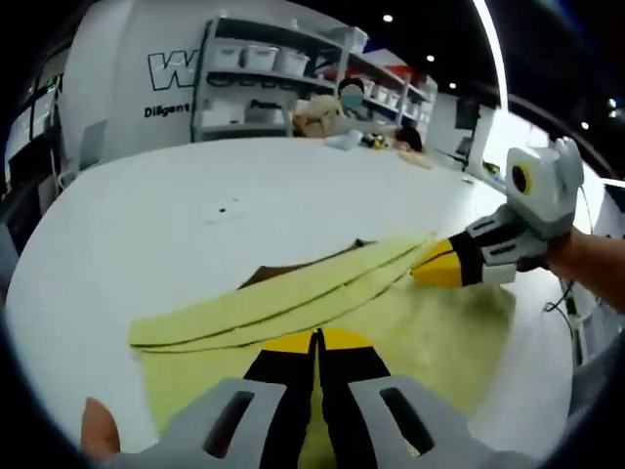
From the lens, pixel (258, 133) is about 225 centimeters away.
Relative to the camera, the yellow garment near (321, 293) sits at a depth of 16 centimeters.
The image puts pixel (448, 111) at a depth of 390 centimeters.
In camera coordinates, pixel (435, 232) has a depth of 30 centimeters.
